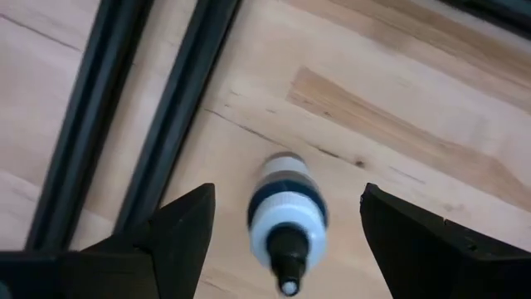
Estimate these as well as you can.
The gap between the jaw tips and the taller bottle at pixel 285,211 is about 0.018m.
